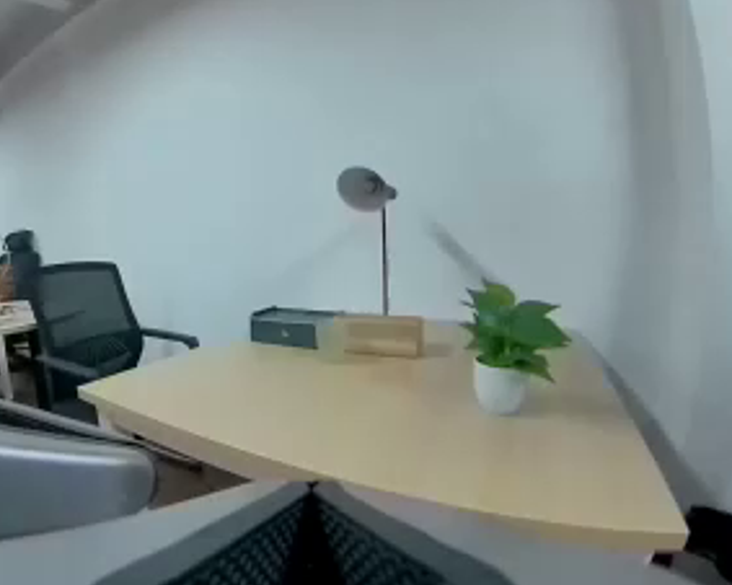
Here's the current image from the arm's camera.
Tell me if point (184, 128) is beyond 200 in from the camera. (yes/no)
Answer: no
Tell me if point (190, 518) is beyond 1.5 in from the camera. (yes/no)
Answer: yes
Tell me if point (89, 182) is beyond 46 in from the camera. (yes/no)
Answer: yes
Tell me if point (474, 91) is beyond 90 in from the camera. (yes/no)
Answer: no
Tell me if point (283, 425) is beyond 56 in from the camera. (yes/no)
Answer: no
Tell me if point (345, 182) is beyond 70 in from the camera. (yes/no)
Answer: no
